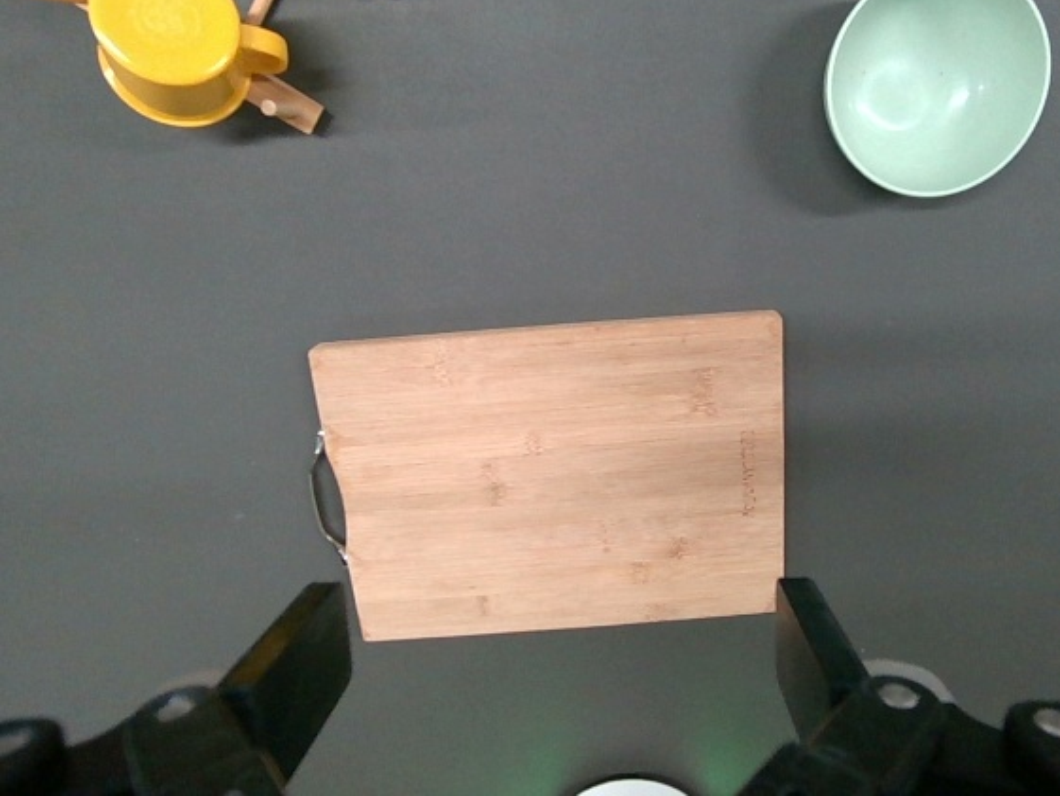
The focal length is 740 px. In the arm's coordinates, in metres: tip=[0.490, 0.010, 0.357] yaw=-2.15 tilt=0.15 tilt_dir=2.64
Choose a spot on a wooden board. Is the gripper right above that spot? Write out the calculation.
Wooden board: at (573, 475)
Going straight down, the gripper lands at: (589, 319)
Offset right in the picture ~ -0.015 m
Offset up in the picture ~ -0.115 m
Picture right, in the arm's axes = (cos(yaw), sin(yaw)) = (cos(-2.15), sin(-2.15)) = (-0.547, -0.837)
Picture up, in the arm's axes = (-sin(yaw), cos(yaw)) = (0.837, -0.547)
Move = offset right * picture right + offset up * picture up = -0.015 * (-0.547, -0.837) + (-0.115) * (0.837, -0.547) = (-0.088, 0.075) m
Target = tip + move = (0.490, 0.010) + (-0.088, 0.075) = (0.402, 0.085) m
Length of the move = sqrt((-0.088)**2 + 0.075**2) = 0.116 m
Lined up (within 0.02 m)? 0.116 >= 0.02, so no
